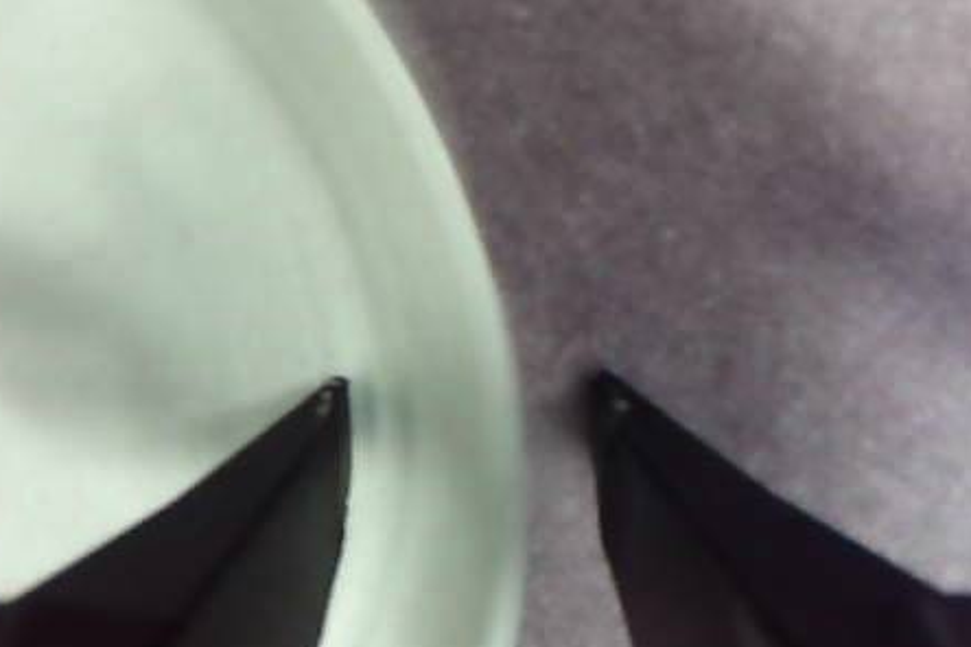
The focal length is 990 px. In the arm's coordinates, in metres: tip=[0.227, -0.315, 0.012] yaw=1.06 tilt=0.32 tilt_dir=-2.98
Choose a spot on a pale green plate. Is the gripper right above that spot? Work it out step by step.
Pale green plate: at (110, 184)
Where the gripper would land: (472, 409)
Offset right in the image ≈ -0.049 m
Offset up in the image ≈ 0.031 m
Image right, in the arm's axes = (cos(yaw), sin(yaw)) = (cos(1.06), sin(1.06)) = (0.489, 0.872)
Image up, in the arm's axes = (-sin(yaw), cos(yaw)) = (-0.872, 0.489)
Move = offset right × image right + offset up × image up = -0.049 × (0.489, 0.872) + 0.031 × (-0.872, 0.489) = (-0.051, -0.028) m
New position = tip + move = (0.227, -0.315) + (-0.051, -0.028) = (0.176, -0.343) m
Distance to move = √((-0.051)² + (-0.028)²) = 0.058 m
Lined up (within 0.02 m)? 0.058 ≥ 0.02, so no
